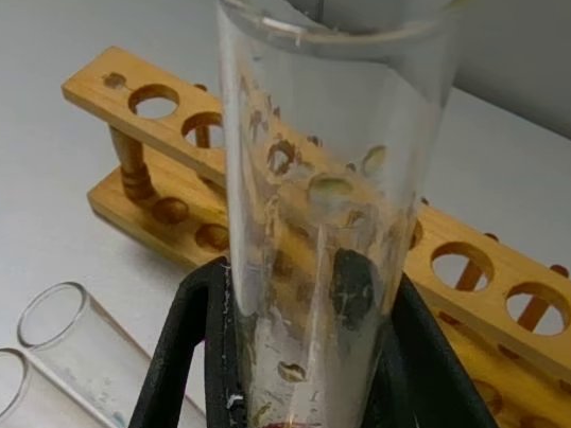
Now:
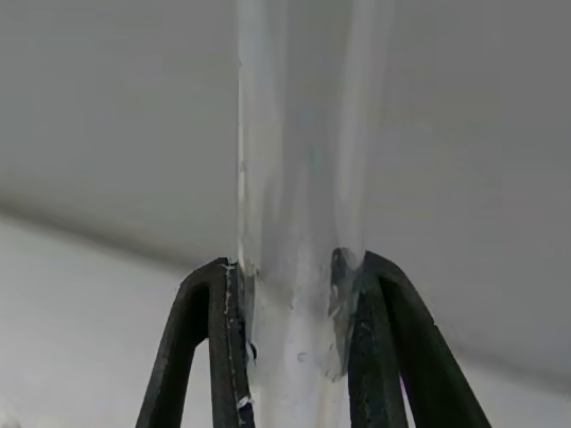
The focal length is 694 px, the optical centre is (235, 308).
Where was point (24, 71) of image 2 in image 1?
out of view
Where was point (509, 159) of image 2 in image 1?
out of view
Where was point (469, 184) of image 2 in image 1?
out of view
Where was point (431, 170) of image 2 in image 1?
out of view
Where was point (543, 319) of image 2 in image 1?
out of view
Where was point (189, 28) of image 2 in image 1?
out of view
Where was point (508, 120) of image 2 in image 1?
out of view
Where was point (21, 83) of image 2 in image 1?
out of view
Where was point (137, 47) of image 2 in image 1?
out of view
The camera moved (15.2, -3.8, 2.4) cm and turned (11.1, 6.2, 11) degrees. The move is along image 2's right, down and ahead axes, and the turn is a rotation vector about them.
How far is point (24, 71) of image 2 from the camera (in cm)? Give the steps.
In image 1: out of view, so can't triangulate
Depth by eye ≈ 38.4 cm
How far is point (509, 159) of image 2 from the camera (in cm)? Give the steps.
In image 1: out of view, so can't triangulate
Depth by eye ≈ 28.9 cm
